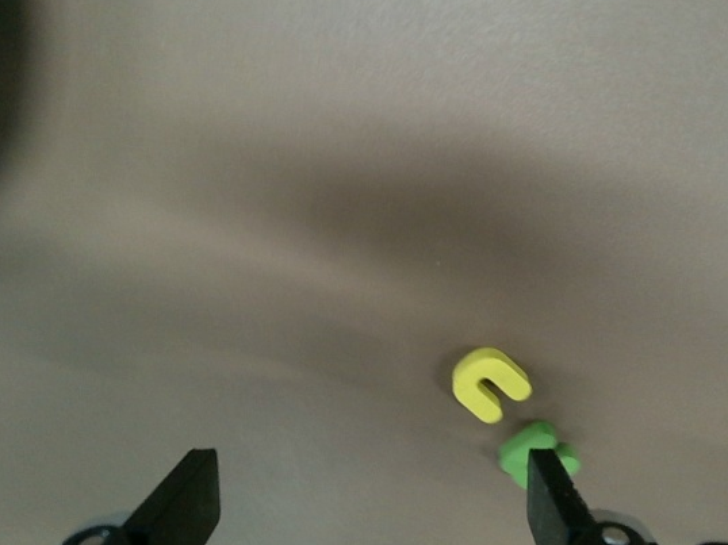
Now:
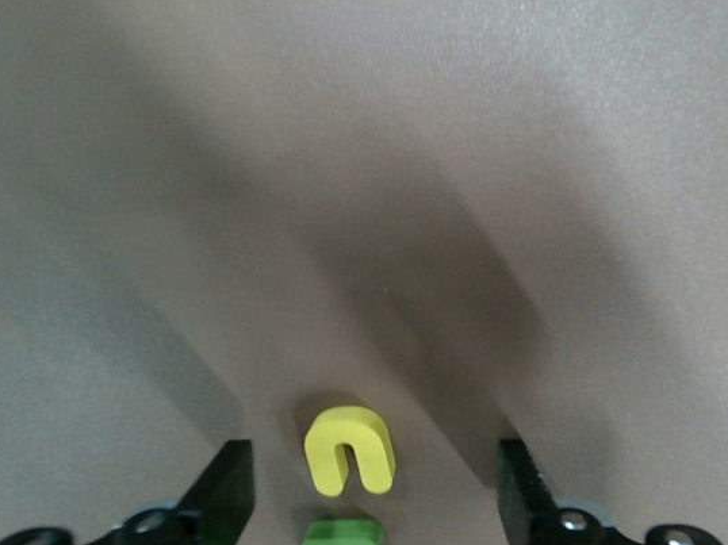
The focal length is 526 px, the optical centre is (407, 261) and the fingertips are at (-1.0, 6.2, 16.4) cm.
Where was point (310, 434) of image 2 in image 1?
[455, 387]
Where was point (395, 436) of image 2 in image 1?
[514, 354]
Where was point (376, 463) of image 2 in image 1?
[511, 379]
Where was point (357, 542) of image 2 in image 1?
[538, 439]
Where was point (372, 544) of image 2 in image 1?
[548, 435]
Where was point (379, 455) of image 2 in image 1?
[509, 373]
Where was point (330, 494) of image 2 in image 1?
[495, 420]
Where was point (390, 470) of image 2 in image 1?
[524, 379]
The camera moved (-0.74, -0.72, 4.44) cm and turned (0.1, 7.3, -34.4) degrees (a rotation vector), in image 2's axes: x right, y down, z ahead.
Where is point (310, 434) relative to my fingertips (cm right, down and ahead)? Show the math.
Same point in image 1: (455, 387)
Lens distortion: small
Corrected for the turn = (455, 387) rotated by (-0.1, -7.3, 34.4) degrees = (312, 374)
Parallax in y = 374 - 434 = -60 px
Pixels from centre = 374 - 261 = 113 px
Depth = (focal length * move down - pixels from centre * move ahead) / parallax = (526 * (-0.72) - 113 * 4.44) / (-60) = (-378.72 - 501.72) / (-60) = -880.44 / (-60) = 14.7 cm
Right of the camera = (x - centre x) * depth / focal length = (310 - 407) * 14.7 / 526 = -2.7 cm
Down from the camera = (y - centre y) * depth / focal length = (434 - 261) * 14.7 / 526 = 4.8 cm
From the fingertips = (right, down, depth) - fingertips = (-2.7, 4.8, 14.7) - (-1.0, 6.2, 16.4) = (-1.7, -1.4, -1.7) cm
Between the fingers? maybe
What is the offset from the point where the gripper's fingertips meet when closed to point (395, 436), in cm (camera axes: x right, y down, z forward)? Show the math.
Same point in image 1: (514, 354)
Lens distortion: small
Corrected for the turn = (514, 354) rotated by (-0.1, -7.3, 34.4) degrees = (379, 378)
Parallax in y = 378 - 436 = -58 px
Pixels from centre = 378 - 261 = 117 px
Depth = (focal length * move down - pixels from centre * move ahead) / parallax = (526 * (-0.72) - 117 * 4.44) / (-58) = (-378.72 - 519.48) / (-58) = -898.2 / (-58) = 15.5 cm
Right of the camera = (x - centre x) * depth / focal length = (395 - 407) * 15.5 / 526 = -0.4 cm
Down from the camera = (y - centre y) * depth / focal length = (436 - 261) * 15.5 / 526 = 5.2 cm
From the fingertips = (right, down, depth) - fingertips = (-0.4, 5.2, 15.5) - (-1.0, 6.2, 16.4) = (0.6, -1.0, -0.9) cm
Between the fingers? maybe
